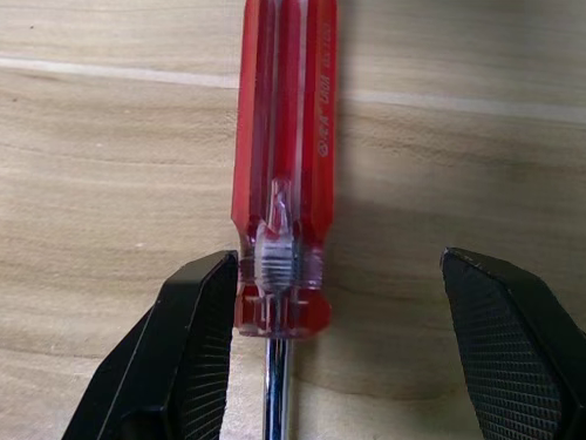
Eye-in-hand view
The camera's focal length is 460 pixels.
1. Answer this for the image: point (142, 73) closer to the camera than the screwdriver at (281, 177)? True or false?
False.
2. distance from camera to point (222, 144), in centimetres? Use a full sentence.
Point (222, 144) sits 12.9 cm from the camera.
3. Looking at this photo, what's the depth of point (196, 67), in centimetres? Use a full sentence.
From the lens, point (196, 67) is about 13.4 cm away.
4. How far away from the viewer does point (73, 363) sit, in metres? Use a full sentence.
Point (73, 363) has a depth from the camera of 0.120 m.
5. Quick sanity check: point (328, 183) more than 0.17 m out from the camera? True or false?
False.
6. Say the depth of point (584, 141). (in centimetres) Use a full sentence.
From where the picture was taken, point (584, 141) is about 11.9 cm away.
